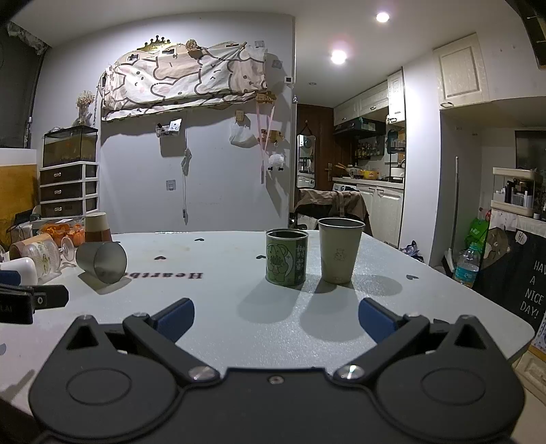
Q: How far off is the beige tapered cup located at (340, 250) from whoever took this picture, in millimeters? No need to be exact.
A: 408 millimeters.
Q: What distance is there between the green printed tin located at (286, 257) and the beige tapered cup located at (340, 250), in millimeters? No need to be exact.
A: 90 millimeters.
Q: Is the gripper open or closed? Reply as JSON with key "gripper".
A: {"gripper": "open"}
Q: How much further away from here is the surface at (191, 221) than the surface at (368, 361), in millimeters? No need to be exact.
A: 1278 millimeters.
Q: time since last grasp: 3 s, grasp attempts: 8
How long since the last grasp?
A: 3 s
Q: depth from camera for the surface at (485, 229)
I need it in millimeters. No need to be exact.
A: 1368 millimeters.
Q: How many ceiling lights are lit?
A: Two lights
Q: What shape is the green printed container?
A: It is a cylinder.
